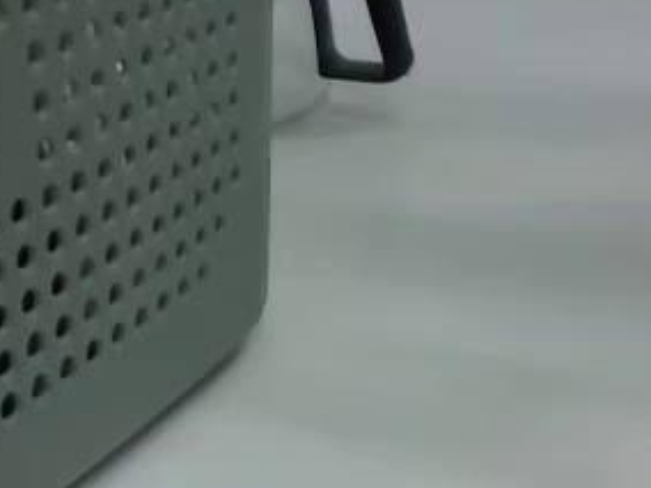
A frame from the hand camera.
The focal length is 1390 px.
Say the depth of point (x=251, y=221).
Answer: 38.2 cm
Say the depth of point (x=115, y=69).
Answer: 30.8 cm
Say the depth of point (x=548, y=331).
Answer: 41.3 cm
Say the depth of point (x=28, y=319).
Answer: 29.2 cm
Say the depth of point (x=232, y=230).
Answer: 37.3 cm
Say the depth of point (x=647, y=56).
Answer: 69.7 cm
